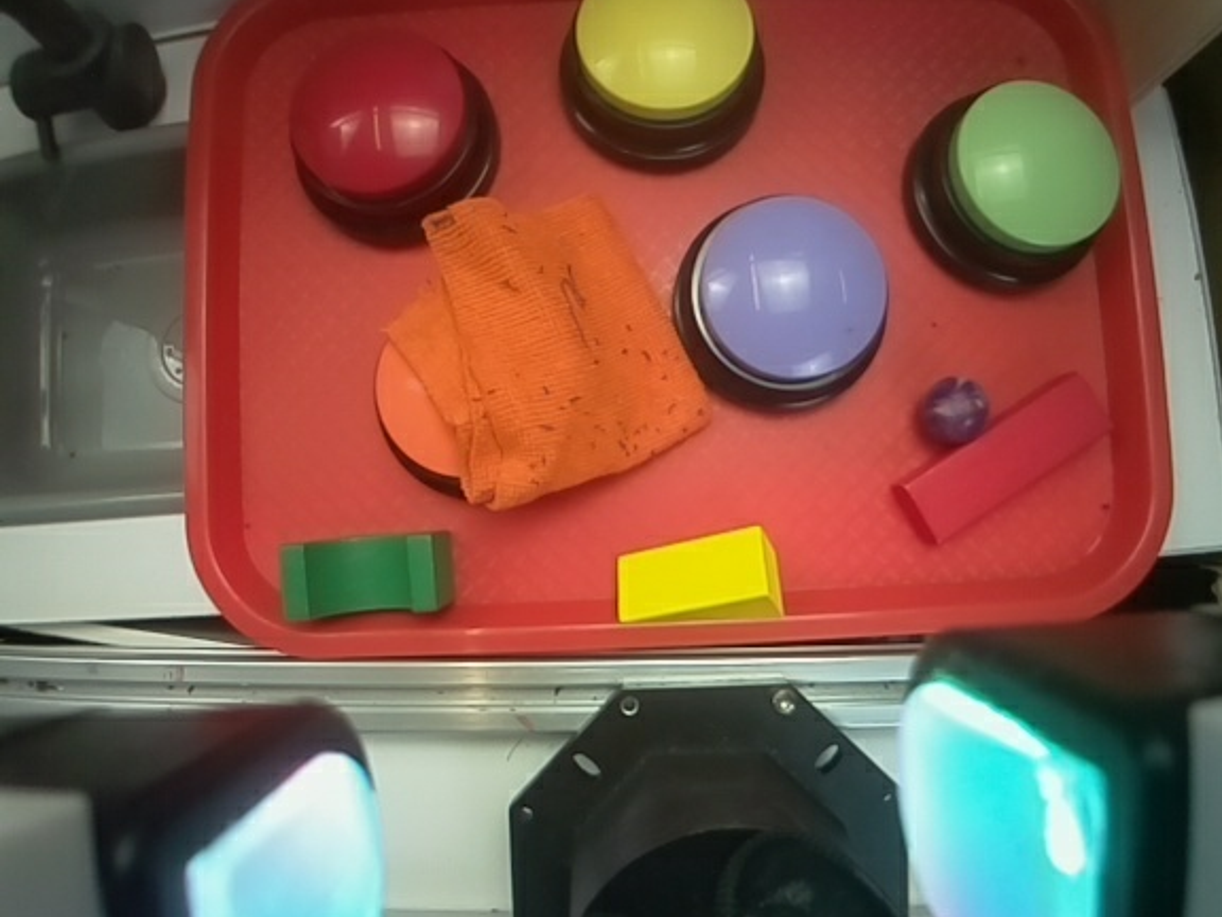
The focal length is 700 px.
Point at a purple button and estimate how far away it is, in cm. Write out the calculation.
Position in the image: (790, 291)
Edges: (788, 196), (788, 402)
Size in the image = 402 - 196 = 206 px
True size ≈ 7.7 cm
Distance from the camera = focal length × true size / size in the image = 700 × 7.7 / 206 = 26.2 cm
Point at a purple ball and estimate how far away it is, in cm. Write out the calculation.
Position in the image: (953, 412)
Edges: (929, 390), (975, 437)
Size in the image = √((975 - 929)² + (437 - 390)²) = 66 px
True size ≈ 2.5 cm
Distance from the camera = focal length × true size / size in the image = 700 × 2.5 / 66 = 26.5 cm
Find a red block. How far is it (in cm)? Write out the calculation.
Position in the image: (1000, 459)
Edges: (985, 431), (1024, 490)
Size in the image = √((1024 - 985)² + (490 - 431)²) = 71 px
True size ≈ 2.8 cm
Distance from the camera = focal length × true size / size in the image = 700 × 2.8 / 71 = 27.6 cm
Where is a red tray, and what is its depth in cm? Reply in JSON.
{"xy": [234, 400], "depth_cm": 29.3}
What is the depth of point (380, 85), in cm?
25.9
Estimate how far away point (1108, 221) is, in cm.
28.3
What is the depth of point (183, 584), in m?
0.296
